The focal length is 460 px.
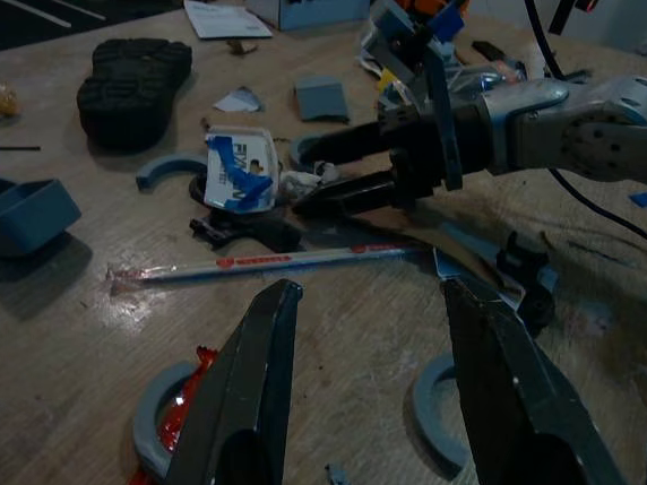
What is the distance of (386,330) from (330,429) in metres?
0.066

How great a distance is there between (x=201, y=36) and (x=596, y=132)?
1.557 ft

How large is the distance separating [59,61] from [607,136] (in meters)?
0.514

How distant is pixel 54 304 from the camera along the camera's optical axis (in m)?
0.257

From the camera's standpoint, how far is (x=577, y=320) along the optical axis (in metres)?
0.278

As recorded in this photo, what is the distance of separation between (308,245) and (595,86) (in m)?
0.202

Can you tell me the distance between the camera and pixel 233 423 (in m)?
0.068

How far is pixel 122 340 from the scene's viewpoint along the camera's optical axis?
243 mm

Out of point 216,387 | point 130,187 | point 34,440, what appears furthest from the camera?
point 130,187

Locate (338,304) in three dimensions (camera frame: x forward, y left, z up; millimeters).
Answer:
(272, -9, -37)

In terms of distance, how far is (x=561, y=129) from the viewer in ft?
0.884

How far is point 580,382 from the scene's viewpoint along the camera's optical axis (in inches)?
9.65

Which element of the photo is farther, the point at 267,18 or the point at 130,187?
the point at 267,18

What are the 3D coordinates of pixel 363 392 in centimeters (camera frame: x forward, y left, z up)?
(23.0, -2.0, -7.5)

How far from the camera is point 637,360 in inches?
10.25

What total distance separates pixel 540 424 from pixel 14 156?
40.8cm

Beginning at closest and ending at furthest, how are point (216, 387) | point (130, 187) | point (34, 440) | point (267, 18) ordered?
point (216, 387), point (34, 440), point (130, 187), point (267, 18)

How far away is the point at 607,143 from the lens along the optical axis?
10.06 inches

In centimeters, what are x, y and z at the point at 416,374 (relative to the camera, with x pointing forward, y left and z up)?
(23.9, -4.9, -6.9)

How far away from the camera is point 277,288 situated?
0.099 meters

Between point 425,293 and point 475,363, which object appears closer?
point 475,363

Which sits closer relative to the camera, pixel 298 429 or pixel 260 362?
pixel 260 362

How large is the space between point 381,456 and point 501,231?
0.196m
